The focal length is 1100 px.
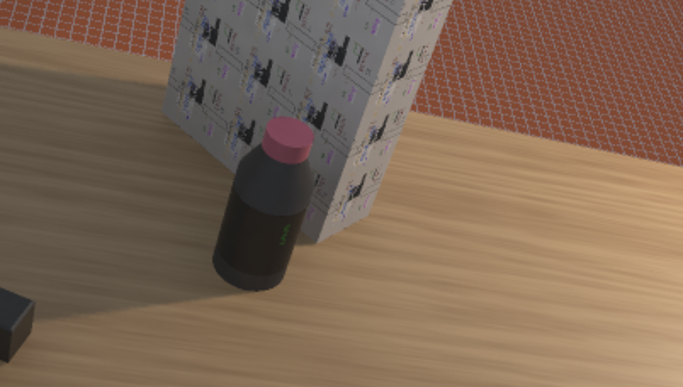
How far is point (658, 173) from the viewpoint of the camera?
987 millimetres

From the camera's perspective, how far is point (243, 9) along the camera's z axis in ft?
2.48

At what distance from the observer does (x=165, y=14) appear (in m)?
2.62

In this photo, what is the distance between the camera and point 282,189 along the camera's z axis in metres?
0.68

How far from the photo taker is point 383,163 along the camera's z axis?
2.585 feet

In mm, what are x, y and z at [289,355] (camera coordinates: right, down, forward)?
(-33, 103, 700)

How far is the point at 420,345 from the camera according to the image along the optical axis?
29.10 inches

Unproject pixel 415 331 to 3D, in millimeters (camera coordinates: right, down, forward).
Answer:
(50, 94, 748)

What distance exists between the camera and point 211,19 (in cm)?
78.0

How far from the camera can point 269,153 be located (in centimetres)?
67.8
